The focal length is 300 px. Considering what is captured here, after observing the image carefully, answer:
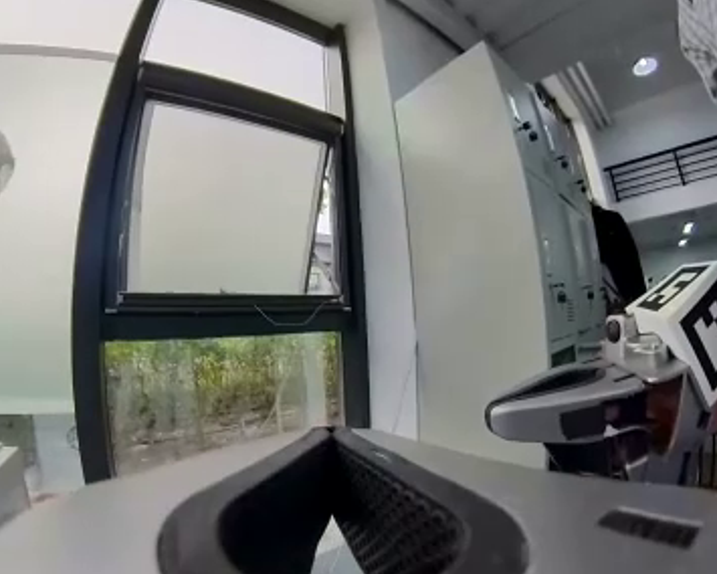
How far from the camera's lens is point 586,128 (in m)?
5.390

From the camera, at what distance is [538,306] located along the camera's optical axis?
682mm

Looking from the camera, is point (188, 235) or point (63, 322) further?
point (188, 235)

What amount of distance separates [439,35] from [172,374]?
7.181ft

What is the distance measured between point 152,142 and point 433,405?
1.297 m

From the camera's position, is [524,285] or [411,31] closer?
[524,285]

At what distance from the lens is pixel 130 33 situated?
0.681 meters

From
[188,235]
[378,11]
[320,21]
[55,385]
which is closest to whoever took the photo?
[55,385]

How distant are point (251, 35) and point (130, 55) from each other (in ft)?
2.095

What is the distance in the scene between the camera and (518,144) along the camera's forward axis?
0.720 meters

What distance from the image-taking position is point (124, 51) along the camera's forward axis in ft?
2.209

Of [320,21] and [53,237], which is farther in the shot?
[320,21]

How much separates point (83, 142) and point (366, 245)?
105.9 cm

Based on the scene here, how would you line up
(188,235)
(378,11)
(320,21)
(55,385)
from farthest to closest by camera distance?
(320,21), (378,11), (188,235), (55,385)

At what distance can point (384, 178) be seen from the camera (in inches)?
43.73

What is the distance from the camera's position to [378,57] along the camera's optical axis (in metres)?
1.122

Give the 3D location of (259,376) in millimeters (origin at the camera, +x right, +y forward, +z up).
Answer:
(-357, 1049, -331)

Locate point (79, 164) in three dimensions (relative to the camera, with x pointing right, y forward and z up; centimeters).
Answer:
(-84.1, 67.1, 38.1)

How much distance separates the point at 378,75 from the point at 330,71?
0.374m

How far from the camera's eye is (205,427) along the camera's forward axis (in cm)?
90.0

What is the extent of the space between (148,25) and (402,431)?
170.4 cm

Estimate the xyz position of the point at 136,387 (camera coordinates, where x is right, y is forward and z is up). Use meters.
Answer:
(-0.684, 0.777, -0.317)

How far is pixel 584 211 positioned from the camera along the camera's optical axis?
3.573 feet
